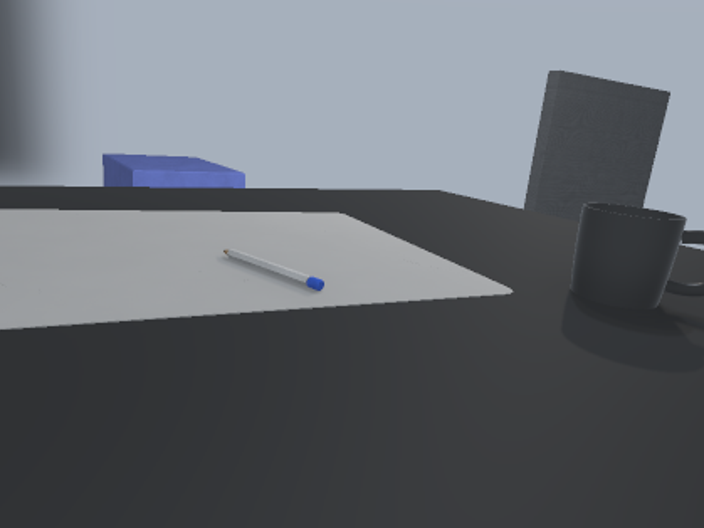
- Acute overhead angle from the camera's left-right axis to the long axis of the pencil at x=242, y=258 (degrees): 41
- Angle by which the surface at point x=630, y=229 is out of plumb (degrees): 1
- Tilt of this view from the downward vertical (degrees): 75
